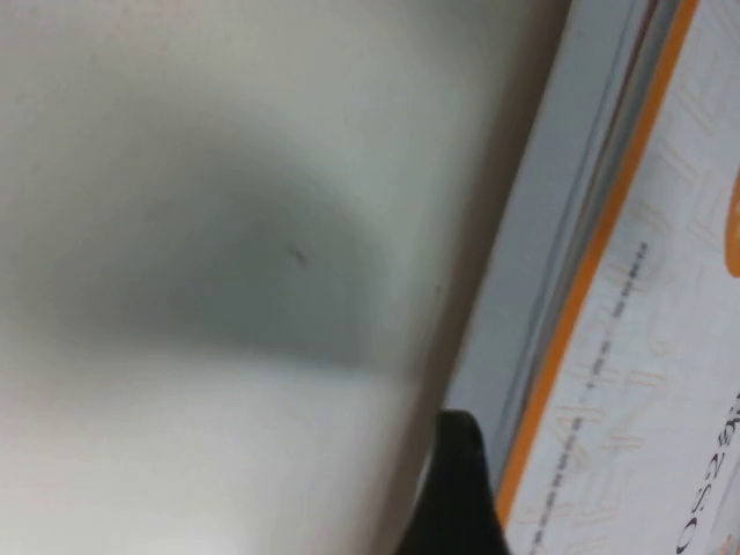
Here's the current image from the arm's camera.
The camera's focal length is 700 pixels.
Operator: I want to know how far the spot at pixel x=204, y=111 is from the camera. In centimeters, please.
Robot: Around 10.7 centimeters.
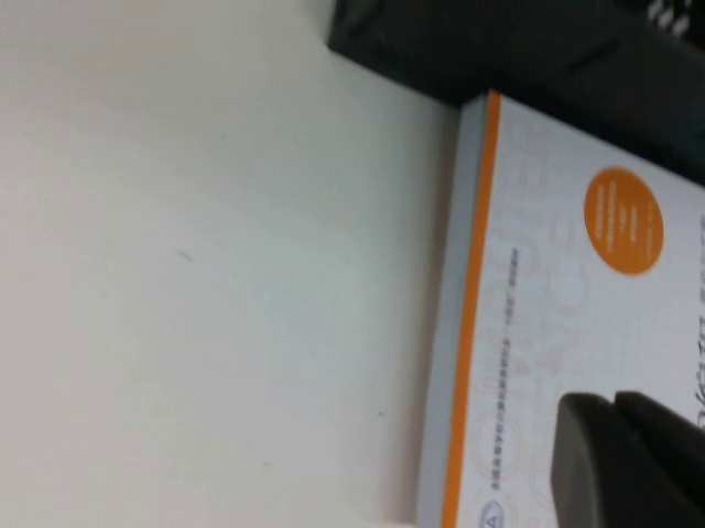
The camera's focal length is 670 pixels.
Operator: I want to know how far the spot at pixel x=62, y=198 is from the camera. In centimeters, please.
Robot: Around 23.1 centimeters.
